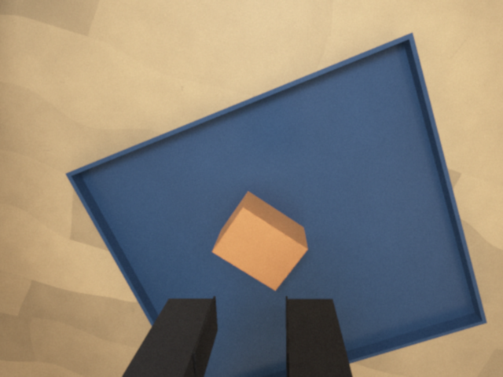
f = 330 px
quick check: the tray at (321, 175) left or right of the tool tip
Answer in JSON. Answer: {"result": "right"}
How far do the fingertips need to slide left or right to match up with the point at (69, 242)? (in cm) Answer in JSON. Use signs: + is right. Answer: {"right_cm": -17}
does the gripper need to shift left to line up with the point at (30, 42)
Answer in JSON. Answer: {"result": true}
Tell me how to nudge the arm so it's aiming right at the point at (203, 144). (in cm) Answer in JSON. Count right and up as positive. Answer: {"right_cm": -5, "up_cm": 3}
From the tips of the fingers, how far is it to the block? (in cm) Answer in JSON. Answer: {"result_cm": 14}
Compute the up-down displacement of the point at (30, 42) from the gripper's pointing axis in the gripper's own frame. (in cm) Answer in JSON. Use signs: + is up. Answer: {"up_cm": 10}
